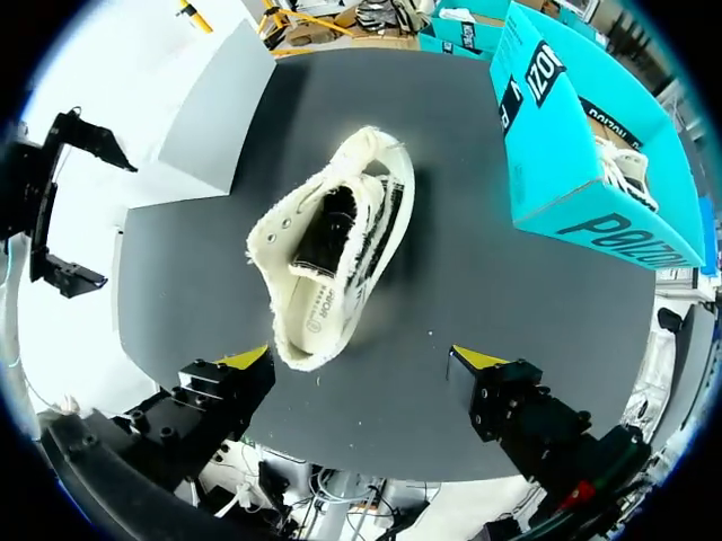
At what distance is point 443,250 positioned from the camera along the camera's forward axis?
25.2cm

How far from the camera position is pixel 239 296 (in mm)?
286

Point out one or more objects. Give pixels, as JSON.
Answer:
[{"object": "insole", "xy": [328, 306]}]

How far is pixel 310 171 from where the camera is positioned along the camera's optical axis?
0.920 feet

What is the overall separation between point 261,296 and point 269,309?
19mm

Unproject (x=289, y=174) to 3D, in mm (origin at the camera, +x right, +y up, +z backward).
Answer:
(-98, 124, -285)

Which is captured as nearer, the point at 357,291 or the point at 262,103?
the point at 357,291

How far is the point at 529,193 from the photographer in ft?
0.630

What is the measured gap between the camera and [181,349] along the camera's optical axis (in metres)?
0.302

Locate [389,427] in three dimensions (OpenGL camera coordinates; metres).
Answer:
(0.032, -0.199, -0.249)

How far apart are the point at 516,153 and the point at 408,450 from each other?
1.298ft

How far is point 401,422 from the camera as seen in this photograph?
0.811 feet

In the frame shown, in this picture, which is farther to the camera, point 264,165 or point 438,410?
point 264,165

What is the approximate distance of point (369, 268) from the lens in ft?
0.671

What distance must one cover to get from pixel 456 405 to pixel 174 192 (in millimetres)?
501

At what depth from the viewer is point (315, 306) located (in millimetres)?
244

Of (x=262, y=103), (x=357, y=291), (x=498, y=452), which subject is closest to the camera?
(x=357, y=291)

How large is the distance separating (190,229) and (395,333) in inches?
13.70
